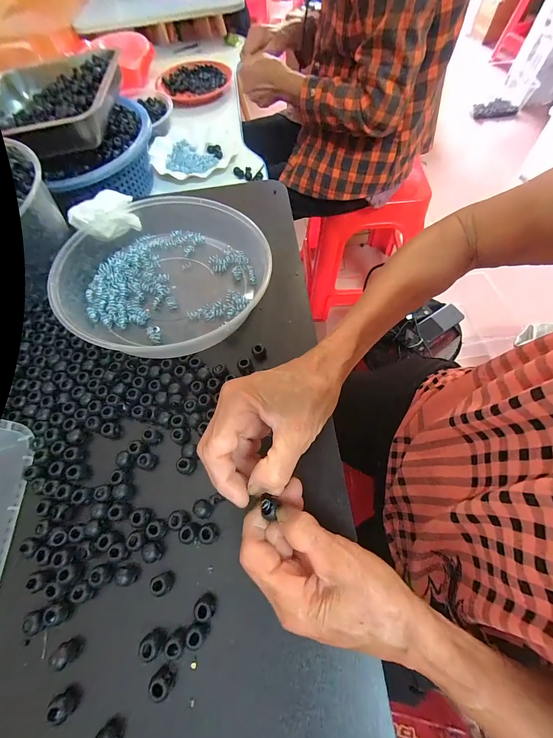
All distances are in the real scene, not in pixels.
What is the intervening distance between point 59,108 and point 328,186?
0.548 meters

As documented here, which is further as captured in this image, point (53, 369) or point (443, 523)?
point (53, 369)

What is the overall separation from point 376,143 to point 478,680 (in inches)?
33.11

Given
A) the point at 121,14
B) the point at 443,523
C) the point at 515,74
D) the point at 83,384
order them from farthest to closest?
the point at 515,74 → the point at 121,14 → the point at 83,384 → the point at 443,523

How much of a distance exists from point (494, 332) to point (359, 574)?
4.143 feet

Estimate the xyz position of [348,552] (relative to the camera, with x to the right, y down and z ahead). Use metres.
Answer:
(0.044, 0.112, 0.181)

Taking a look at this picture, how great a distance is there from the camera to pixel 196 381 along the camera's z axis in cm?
30.0

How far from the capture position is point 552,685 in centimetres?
20.7

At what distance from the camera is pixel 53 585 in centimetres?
23.2

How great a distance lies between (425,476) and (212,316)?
0.285 m

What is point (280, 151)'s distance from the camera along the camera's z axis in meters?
0.864

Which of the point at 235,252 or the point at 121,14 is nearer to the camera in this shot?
the point at 235,252

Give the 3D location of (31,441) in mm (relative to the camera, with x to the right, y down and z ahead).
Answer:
(-235, 70, 284)

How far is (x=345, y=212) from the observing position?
2.729 feet

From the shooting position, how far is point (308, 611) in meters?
0.172

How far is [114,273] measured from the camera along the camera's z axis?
355 mm

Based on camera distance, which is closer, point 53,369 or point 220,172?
point 53,369

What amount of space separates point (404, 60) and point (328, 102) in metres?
0.148

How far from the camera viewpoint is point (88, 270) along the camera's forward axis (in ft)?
1.219

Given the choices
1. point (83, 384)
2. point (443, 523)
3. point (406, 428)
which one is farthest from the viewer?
point (406, 428)

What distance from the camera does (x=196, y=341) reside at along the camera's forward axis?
27.8 centimetres

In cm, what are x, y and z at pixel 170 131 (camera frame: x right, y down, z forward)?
(-24.4, -54.8, 68.1)

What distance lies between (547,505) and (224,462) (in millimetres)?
197
